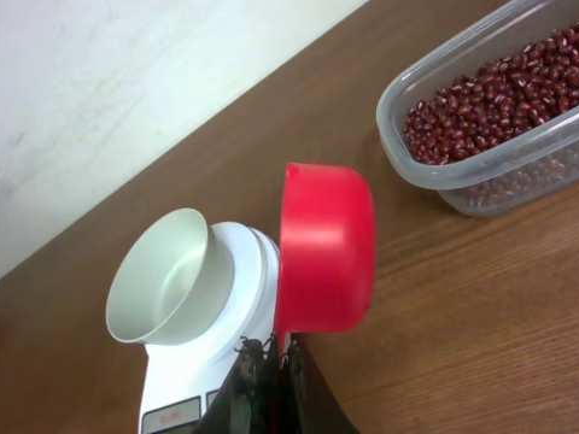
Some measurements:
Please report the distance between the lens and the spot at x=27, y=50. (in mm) Roughly 538 mm from the viewpoint.
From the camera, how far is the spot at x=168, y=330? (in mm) I'd say 285 mm.
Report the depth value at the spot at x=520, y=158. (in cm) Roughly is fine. Estimated at 20 cm.
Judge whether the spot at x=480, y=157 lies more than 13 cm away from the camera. Yep
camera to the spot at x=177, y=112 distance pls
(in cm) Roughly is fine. It's about 63 cm away.
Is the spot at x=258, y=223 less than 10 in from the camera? Nope
